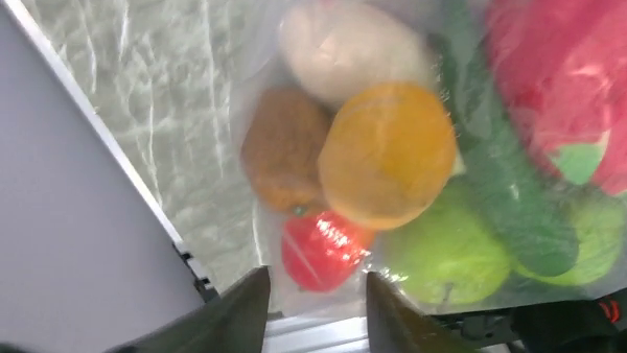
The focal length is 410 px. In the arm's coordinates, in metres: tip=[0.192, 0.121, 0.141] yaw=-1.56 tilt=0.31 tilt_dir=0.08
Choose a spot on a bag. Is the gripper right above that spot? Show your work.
Bag: at (535, 102)
Where the gripper would land: (330, 142)
Gap right in the image ≈ 0.090 m
Gap up in the image ≈ 0.049 m
Image right, in the arm's axes = (cos(yaw), sin(yaw)) = (cos(-1.56), sin(-1.56)) = (0.011, -1.000)
Image up, in the arm's axes = (-sin(yaw), cos(yaw)) = (1.000, 0.011)
Move = gap right · image right + gap up · image up = 0.090 · (0.011, -1.000) + 0.049 · (1.000, 0.011) = (0.050, -0.089) m
Goal = tip + move = (0.192, 0.121) + (0.050, -0.089) = (0.242, 0.032) m
Length of the move = √(0.050² + (-0.089)²) = 0.102 m
Lined up (within 0.02 m)? 0.102 ≥ 0.02, so no
